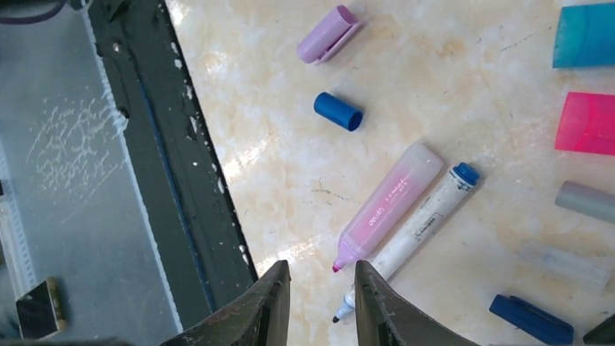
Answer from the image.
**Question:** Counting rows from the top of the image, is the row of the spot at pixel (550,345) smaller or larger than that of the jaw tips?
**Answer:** Larger.

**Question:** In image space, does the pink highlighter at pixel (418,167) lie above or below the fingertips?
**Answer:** Above.

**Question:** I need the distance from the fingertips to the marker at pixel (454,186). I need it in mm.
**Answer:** 98 millimetres.

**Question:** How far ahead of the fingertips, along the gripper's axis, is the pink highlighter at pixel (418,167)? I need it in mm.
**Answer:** 83 millimetres.

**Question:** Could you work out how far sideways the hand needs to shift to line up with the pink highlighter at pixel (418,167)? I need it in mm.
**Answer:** 52 millimetres to the right.

